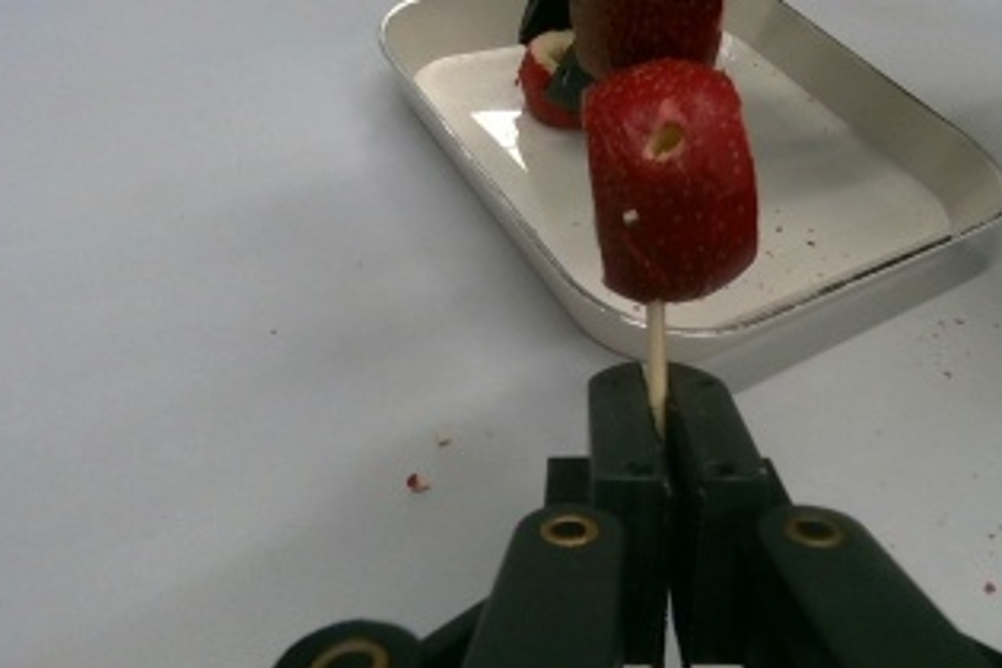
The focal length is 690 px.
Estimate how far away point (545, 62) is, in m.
0.195
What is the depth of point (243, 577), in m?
0.117
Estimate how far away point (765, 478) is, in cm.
7.3
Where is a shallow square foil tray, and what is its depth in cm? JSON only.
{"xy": [879, 182], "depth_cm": 21.9}
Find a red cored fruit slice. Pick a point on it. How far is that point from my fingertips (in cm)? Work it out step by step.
Where the fingertips would meet: pixel (638, 427), depth ≈ 11.4 cm
Red cored fruit slice: pixel (669, 151), depth ≈ 7.8 cm
Forward = object depth - fingertip depth = 7.8 - 11.4 = -3.6 cm
Right of the fingertips ≈ 0.1 cm
Down from the fingertips ≈ -3.4 cm
Distance = sqrt(forward^2 + right^2 + down^2) = sqrt((-3.6)^2 + 0.1^2 + (-3.4)^2) = 5.0 cm
